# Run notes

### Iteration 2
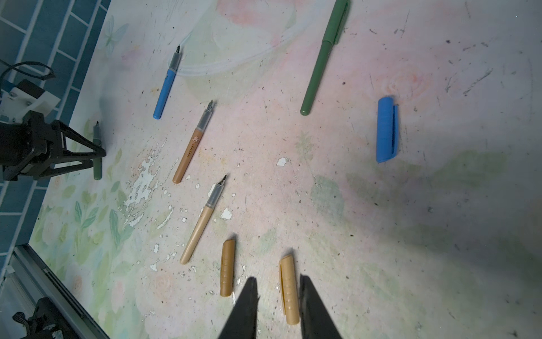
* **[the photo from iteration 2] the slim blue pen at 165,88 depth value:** 32 cm

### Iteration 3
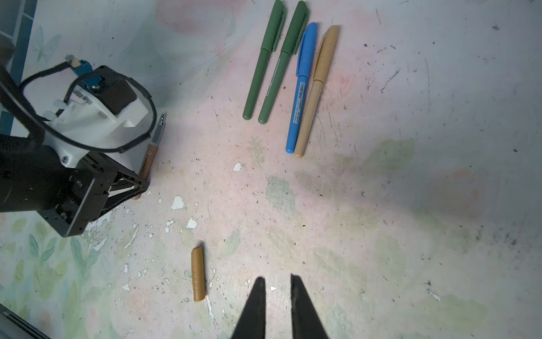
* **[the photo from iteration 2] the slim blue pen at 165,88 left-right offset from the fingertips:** 18 cm to the left
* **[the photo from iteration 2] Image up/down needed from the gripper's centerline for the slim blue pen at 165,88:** up
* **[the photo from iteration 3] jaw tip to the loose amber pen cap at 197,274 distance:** 18 cm
